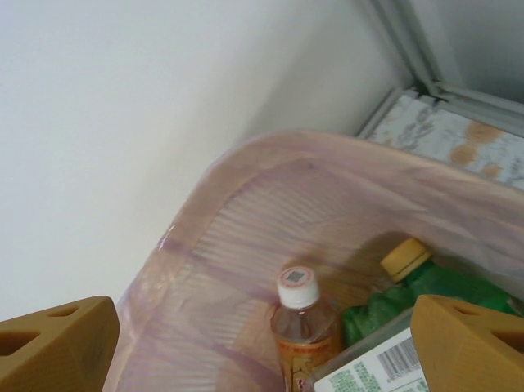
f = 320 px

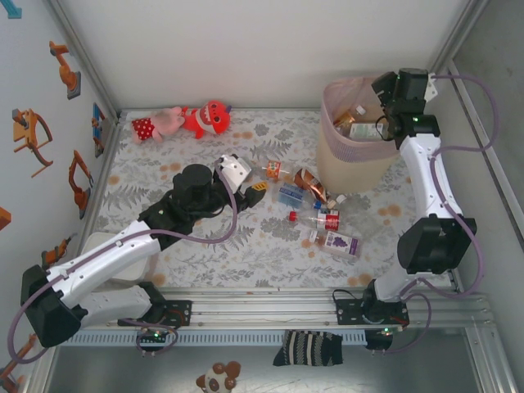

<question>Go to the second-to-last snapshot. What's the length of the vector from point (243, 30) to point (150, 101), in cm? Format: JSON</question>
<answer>{"answer_cm": 13.6}</answer>
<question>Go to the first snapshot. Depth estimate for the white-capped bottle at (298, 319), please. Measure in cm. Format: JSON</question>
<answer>{"answer_cm": 24.2}</answer>
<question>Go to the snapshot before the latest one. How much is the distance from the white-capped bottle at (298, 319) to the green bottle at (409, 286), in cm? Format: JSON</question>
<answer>{"answer_cm": 8.3}</answer>
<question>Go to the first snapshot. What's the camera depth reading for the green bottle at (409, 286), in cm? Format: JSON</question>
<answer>{"answer_cm": 21.7}</answer>
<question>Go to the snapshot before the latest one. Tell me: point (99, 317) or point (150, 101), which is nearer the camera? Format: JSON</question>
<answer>{"answer": "point (99, 317)"}</answer>
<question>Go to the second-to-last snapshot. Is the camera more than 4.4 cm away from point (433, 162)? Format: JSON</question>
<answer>{"answer": true}</answer>
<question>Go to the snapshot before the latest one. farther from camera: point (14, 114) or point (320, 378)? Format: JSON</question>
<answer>{"answer": "point (14, 114)"}</answer>
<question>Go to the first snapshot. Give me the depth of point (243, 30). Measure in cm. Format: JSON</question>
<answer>{"answer_cm": 37.5}</answer>
